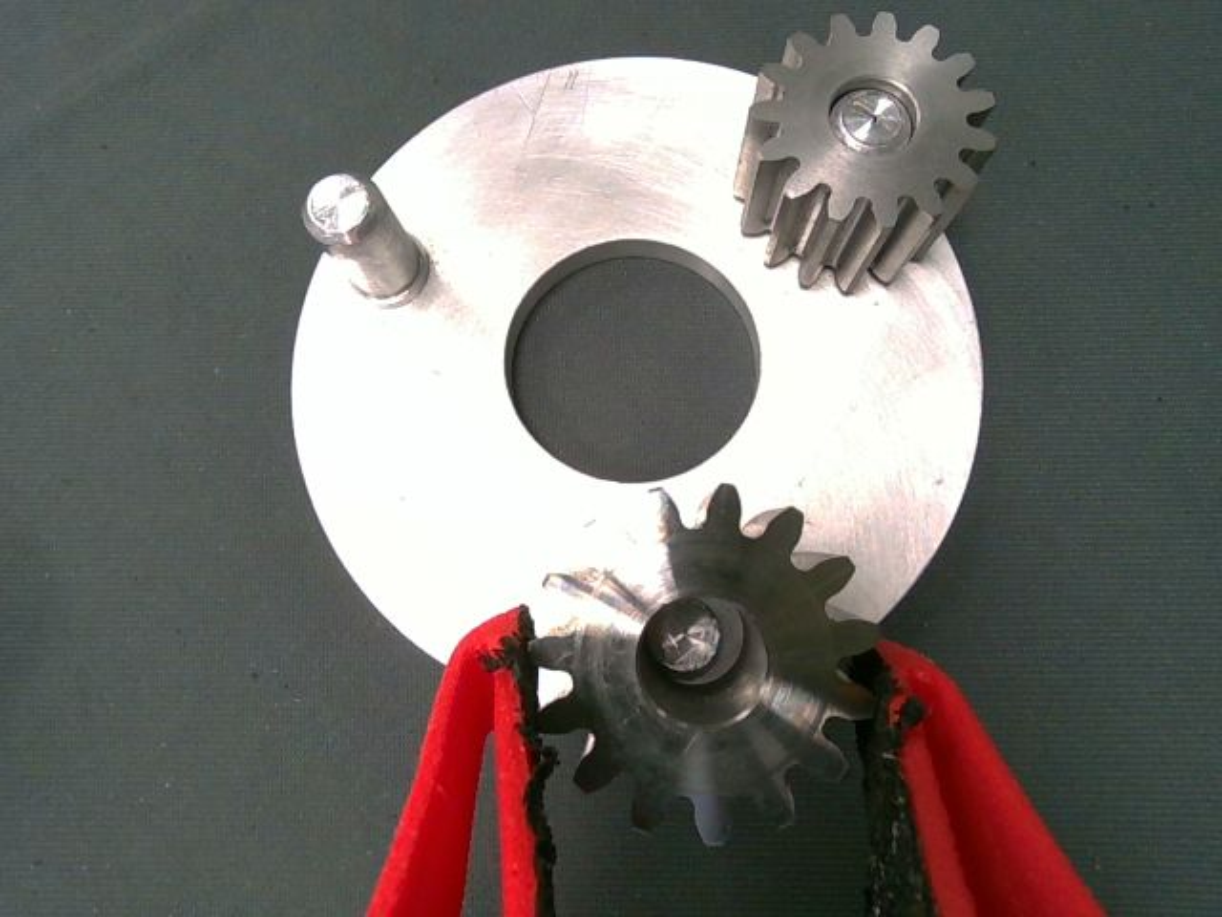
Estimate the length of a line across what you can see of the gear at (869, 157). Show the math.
Actual size: about 3.9 cm
Endpoints: (757, 101), (962, 203)
Apparent size = sqrt((962 - 757)^2 + (203 - 101)^2) = 229 px
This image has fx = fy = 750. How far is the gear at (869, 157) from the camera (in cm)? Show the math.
Depth = focal length * actual size / apparent size = 750 * 3.9 / 229 = 12.8 cm
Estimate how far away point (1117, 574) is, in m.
0.144
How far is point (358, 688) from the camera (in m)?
0.142
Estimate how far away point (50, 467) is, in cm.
15.2
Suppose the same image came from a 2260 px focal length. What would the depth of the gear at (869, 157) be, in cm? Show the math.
Depth = focal length * actual size / apparent size = 2260 * 3.9 / 229 = 38.5 cm
